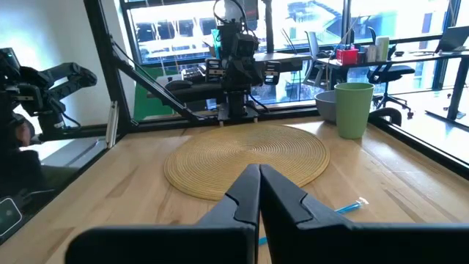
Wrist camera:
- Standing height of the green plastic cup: 116 mm.
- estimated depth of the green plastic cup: 529 mm.
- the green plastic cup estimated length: 139 mm.
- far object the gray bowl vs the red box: The red box.
